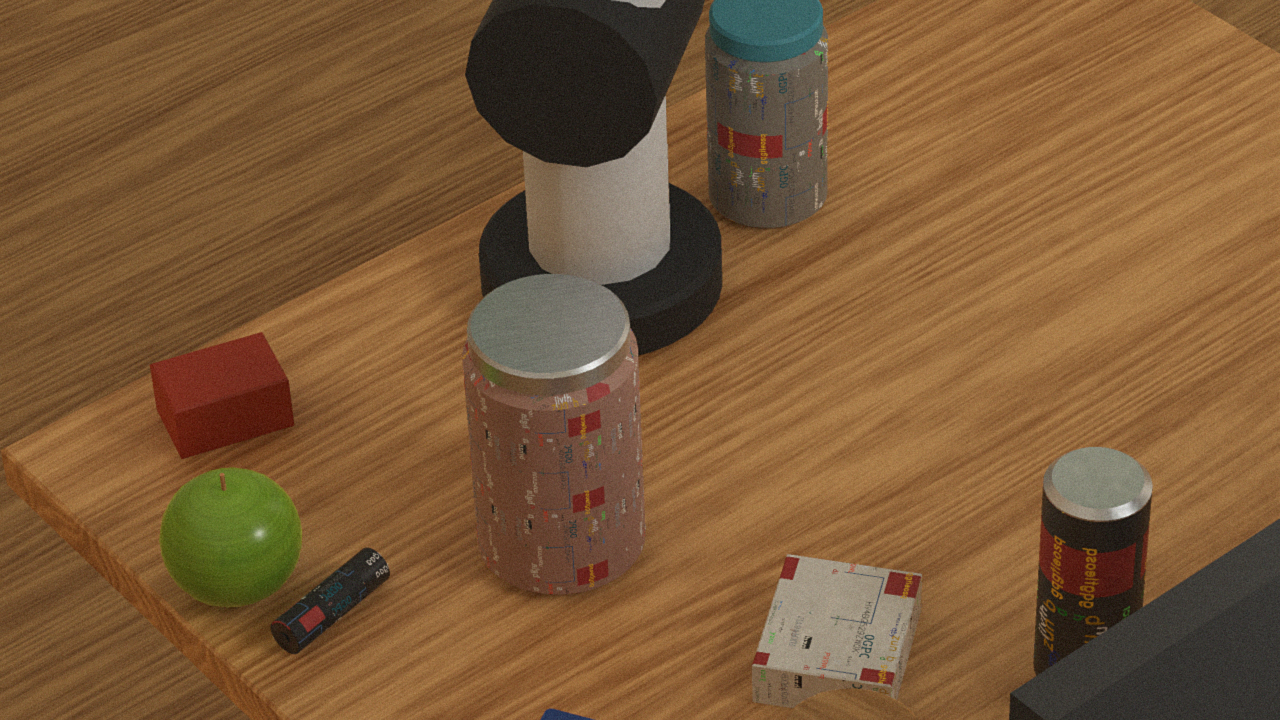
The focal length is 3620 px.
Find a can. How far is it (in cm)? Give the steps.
Location: (1089, 549)
Edges: (1039, 559), (1145, 565)
Size in pixels = sqrt((1145 - 1039)^2 + (565 - 559)^2) = 106 px
True size ≈ 5.2 cm
Depth = focal length * true size / size in pixels = 3620 * 5.2 / 106 = 177.6 cm
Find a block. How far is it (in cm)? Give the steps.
Location: (222, 395)
Edges: (159, 413), (286, 376)
Size in pixels = sqrt((286 - 159)^2 + (413 - 376)^2) = 132 px
True size ≈ 7.4 cm
Depth = focal length * true size / size in pixels = 3620 * 7.4 / 132 = 202.9 cm
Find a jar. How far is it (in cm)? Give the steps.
Location: (555, 434)
Edges: (545, 274), (564, 594)
Size in pixels = sqrt((564 - 545)^2 + (594 - 274)^2) = 321 px
True size ≈ 17.0 cm
Depth = focal length * true size / size in pixels = 3620 * 17.0 / 321 = 191.7 cm
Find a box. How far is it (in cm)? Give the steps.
Location: (835, 631)
Edges: (764, 627), (910, 648)
Size in pixels = sqrt((910 - 764)^2 + (648 - 627)^2) = 148 px
True size ≈ 7.5 cm
Depth = focal length * true size / size in pixels = 3620 * 7.5 / 148 = 183.4 cm
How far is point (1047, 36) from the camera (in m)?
2.276
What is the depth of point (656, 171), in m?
2.019
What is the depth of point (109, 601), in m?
2.984
